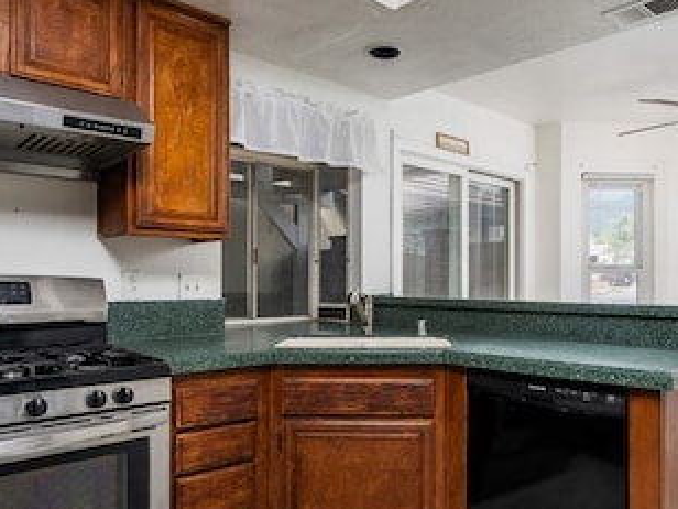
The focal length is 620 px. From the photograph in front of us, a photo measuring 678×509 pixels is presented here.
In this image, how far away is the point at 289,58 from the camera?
3.24 metres

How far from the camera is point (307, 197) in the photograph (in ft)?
12.1

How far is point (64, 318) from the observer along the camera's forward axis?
2481 millimetres

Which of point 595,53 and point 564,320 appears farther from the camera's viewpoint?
point 595,53

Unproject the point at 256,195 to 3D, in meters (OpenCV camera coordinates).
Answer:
(-0.42, -0.31, 3.43)

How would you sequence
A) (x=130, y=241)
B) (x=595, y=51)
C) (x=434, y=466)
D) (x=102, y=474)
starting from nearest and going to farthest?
(x=102, y=474), (x=434, y=466), (x=130, y=241), (x=595, y=51)

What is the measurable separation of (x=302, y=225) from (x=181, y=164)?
1.13m

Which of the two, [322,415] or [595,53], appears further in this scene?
[595,53]

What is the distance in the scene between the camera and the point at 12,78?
224 centimetres

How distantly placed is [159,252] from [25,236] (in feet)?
1.78

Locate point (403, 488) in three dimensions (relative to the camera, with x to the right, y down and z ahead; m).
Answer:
(0.26, 0.92, 2.37)

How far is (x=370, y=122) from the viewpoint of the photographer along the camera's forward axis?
3.66m

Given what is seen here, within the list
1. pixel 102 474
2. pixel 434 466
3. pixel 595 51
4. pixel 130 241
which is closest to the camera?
pixel 102 474

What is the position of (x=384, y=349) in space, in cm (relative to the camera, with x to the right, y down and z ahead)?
(18, 37, 237)

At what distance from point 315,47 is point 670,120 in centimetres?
316

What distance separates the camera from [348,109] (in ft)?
12.0

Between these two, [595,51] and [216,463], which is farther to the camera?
[595,51]

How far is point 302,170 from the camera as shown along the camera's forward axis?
145 inches

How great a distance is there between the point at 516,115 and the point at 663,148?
129cm

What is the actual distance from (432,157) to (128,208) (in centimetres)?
229

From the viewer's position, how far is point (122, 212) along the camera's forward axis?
8.37 ft

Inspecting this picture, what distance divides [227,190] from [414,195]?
173cm

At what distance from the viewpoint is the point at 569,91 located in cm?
420
